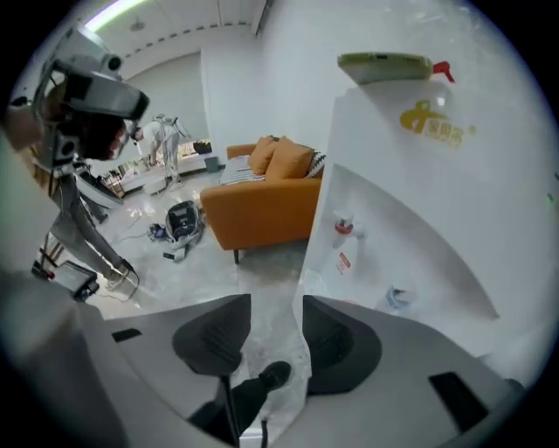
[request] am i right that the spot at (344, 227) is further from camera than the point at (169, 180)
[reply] No
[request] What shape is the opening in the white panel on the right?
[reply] It is roughly a quarter circle, with one straight upright side and a curved edge.
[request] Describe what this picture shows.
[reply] A wide-angle view from a gripper shows a bright room with an orange sofa, a white panel holding a few small items, and robotic equipment on the left.
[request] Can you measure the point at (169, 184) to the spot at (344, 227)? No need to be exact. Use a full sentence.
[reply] The spot at (344, 227) lies at a distance from the point at (169, 184) of about 3.0 m.
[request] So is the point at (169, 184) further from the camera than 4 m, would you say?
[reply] No
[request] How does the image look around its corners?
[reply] Dark and rounded off, like a fisheye view.
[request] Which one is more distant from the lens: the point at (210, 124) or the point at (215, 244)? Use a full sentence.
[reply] Of the point at (210, 124) and the point at (215, 244), the one farther from the camera is the point at (210, 124).
